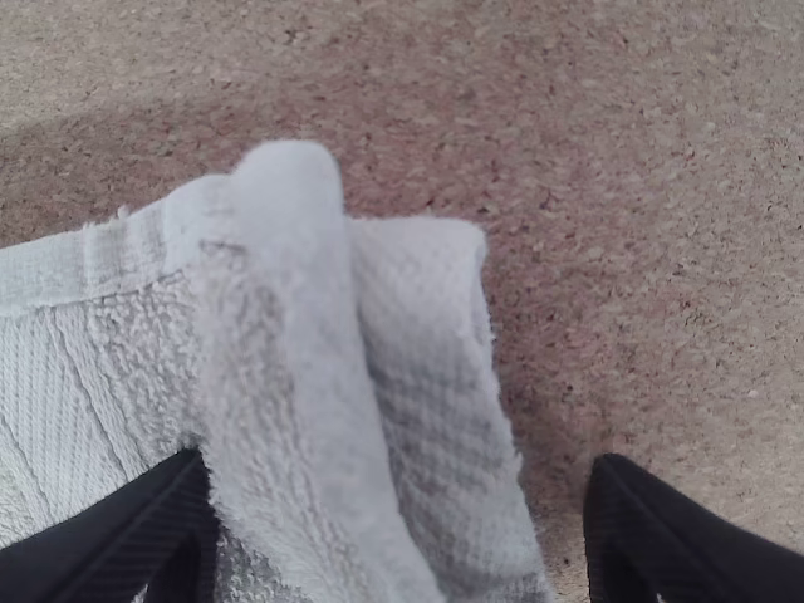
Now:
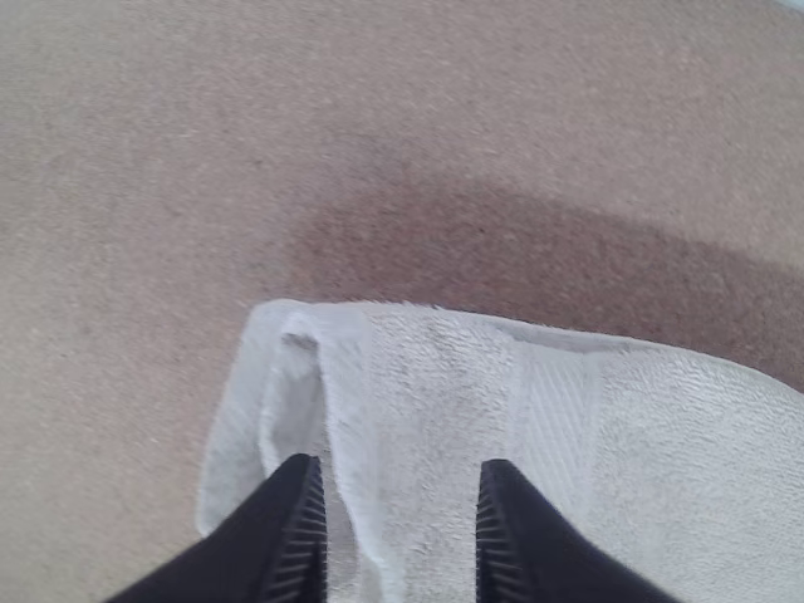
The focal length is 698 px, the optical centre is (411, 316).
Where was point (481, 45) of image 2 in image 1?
out of view
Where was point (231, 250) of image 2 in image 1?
out of view
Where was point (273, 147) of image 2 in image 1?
out of view
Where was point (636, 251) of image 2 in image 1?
out of view
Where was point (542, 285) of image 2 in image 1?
out of view
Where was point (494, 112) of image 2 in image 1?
out of view
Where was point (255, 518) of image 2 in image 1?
on the gripper
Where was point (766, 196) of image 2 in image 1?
out of view
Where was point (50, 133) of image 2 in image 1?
out of view
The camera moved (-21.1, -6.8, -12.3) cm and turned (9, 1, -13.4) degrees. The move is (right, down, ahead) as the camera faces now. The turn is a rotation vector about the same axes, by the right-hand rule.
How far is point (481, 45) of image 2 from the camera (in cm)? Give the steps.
In image 1: out of view, so can't triangulate
Depth by eye ≈ 22.6 cm
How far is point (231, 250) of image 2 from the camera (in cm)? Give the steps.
In image 1: out of view, so can't triangulate
Depth by eye ≈ 23.3 cm
